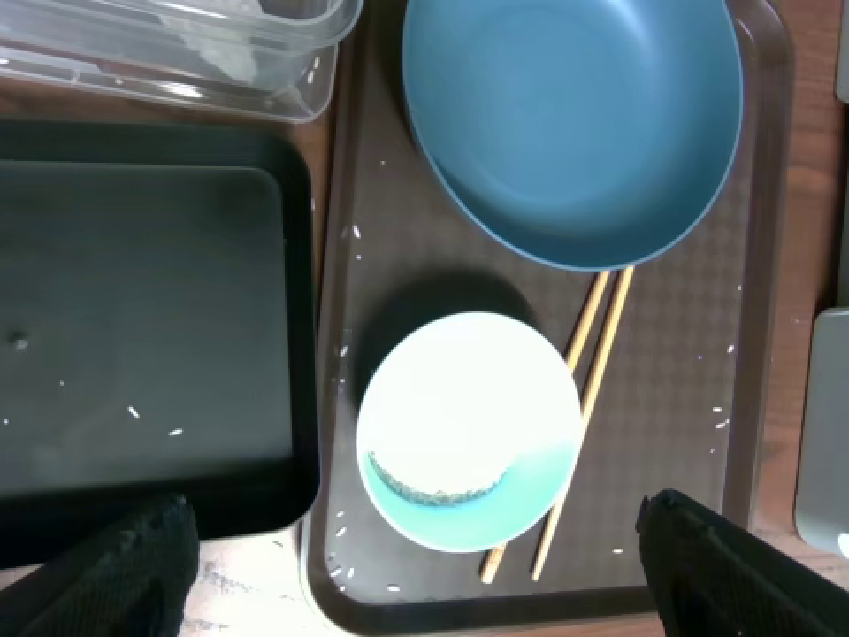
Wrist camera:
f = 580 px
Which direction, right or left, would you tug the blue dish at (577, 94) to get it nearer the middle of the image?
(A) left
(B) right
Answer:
(A) left
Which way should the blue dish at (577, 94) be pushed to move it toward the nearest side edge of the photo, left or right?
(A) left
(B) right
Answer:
(B) right
